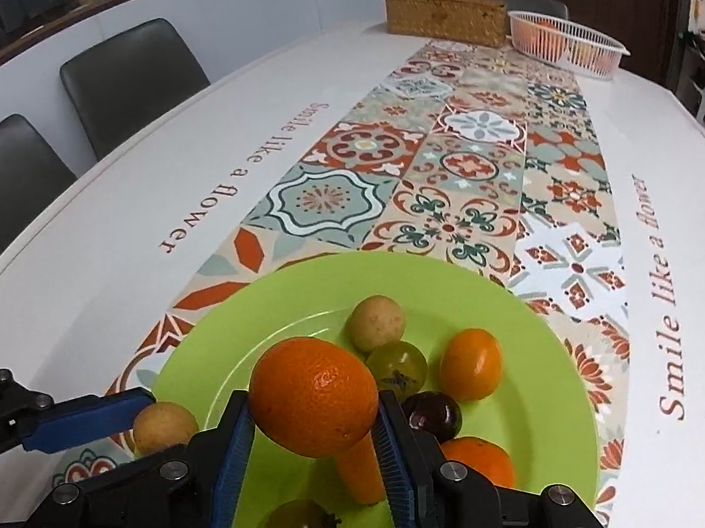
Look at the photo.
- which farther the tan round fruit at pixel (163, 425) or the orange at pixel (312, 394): The tan round fruit
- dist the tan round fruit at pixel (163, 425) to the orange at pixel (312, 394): 7 centimeters
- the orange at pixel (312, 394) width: 4 centimeters
